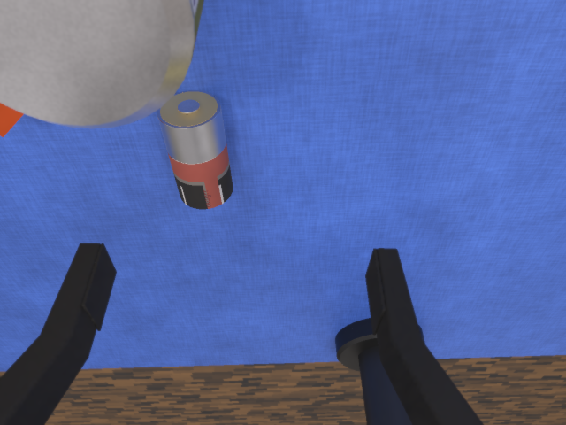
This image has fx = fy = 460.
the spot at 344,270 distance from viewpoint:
38.4 centimeters
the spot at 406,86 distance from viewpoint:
25.1 centimeters
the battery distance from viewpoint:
23.9 centimeters
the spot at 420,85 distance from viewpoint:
25.0 centimeters
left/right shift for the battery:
Left: 3.2 centimeters
